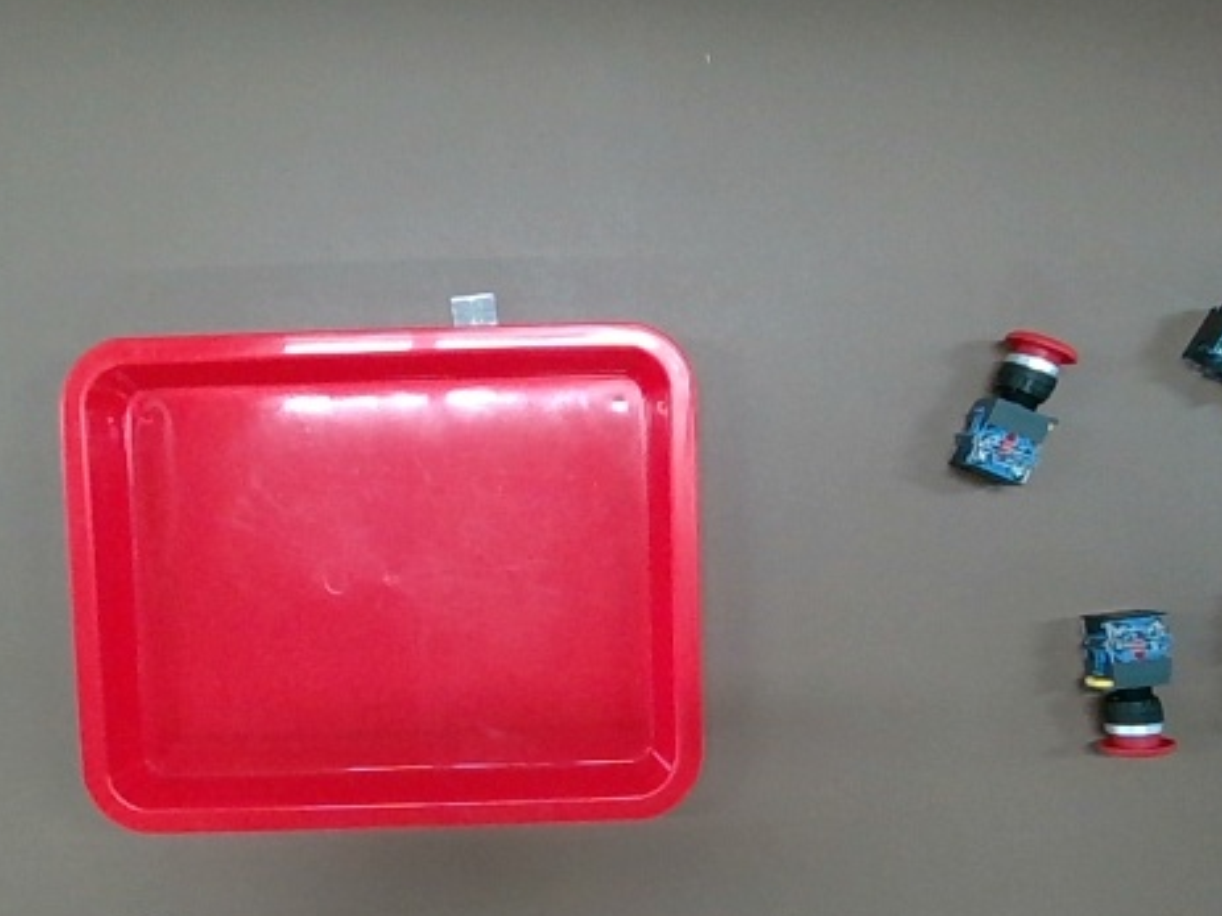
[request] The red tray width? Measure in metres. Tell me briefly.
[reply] 0.333m
